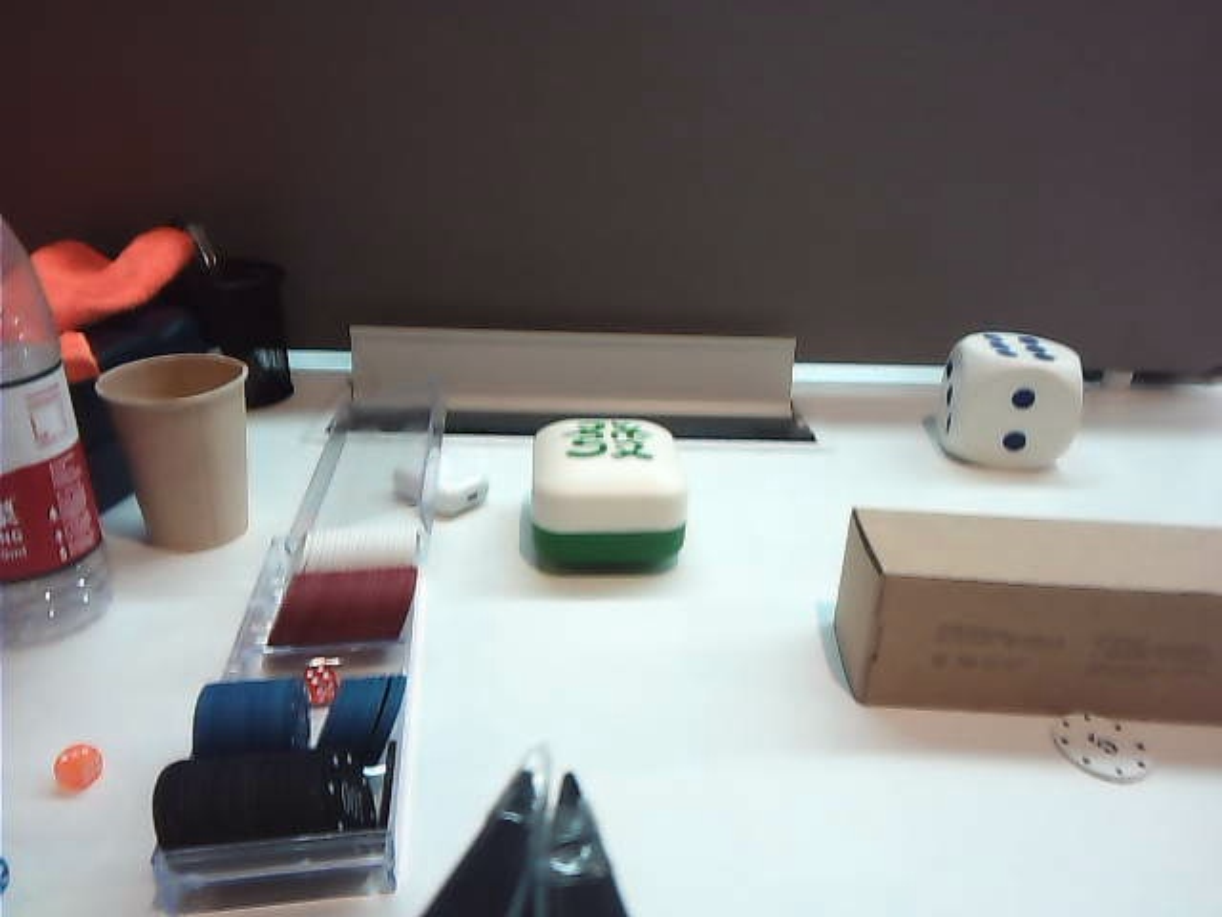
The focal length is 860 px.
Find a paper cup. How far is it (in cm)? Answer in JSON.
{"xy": [178, 449], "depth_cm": 45.5}
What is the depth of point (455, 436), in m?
0.65
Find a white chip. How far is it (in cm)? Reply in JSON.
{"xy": [1102, 747], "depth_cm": 37.0}
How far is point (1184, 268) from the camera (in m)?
0.76
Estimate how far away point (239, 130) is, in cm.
66.3
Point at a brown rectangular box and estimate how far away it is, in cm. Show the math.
Location: (1032, 612)
Opposite edges: (1024, 713), (1036, 519)
Size in pixels = √((1036 - 1024)² + (713 - 519)²) = 194 px
Physical size ≈ 9.0 cm
Depth = focal length × physical size / size in pixels = 860 × 9.0 / 194 = 39.9 cm
